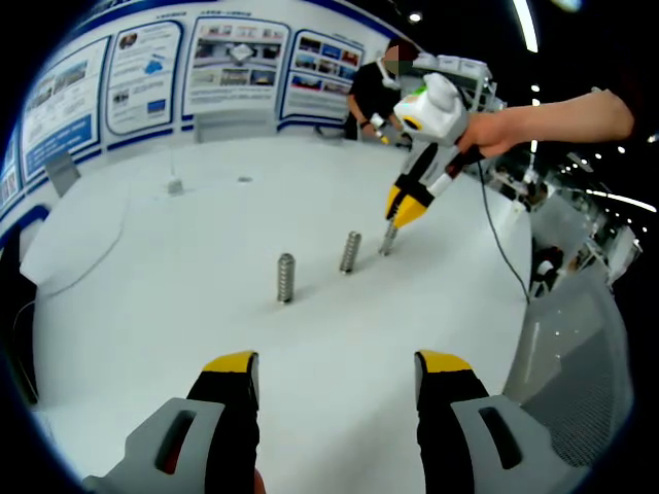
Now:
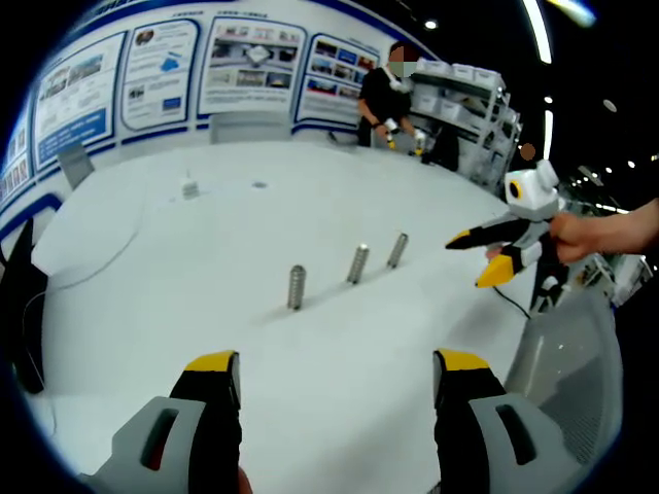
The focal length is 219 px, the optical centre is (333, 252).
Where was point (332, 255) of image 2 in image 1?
[321, 245]
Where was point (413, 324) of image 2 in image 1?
[411, 312]
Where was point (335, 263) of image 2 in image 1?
[325, 254]
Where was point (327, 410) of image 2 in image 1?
[326, 408]
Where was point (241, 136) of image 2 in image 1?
[226, 134]
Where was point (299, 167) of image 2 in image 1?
[285, 161]
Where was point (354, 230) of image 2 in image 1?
[344, 219]
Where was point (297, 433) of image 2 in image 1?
[295, 436]
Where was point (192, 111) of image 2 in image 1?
[176, 113]
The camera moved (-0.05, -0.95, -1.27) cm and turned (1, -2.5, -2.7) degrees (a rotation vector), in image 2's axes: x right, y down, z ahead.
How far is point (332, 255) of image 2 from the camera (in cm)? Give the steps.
In image 1: (321, 245)
Lens distortion: small
Corrected for the turn = (321, 245) rotated by (-1, 2.5, 2.7) degrees = (331, 248)
Parallax in y = 248 − 255 = -7 px, too small to triangulate
Estimated depth ≈ 32.4 cm
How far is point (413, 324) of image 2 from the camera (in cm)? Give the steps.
In image 1: (411, 312)
Lens distortion: too large to triangulate
Estimated depth ≈ 24.7 cm
